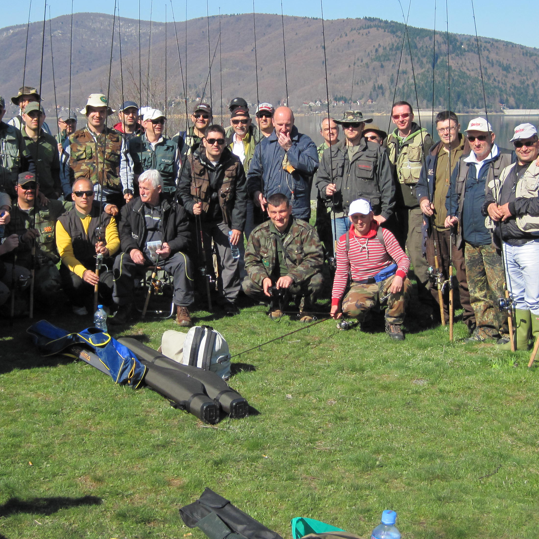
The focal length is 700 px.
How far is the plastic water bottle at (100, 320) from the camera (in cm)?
669.5
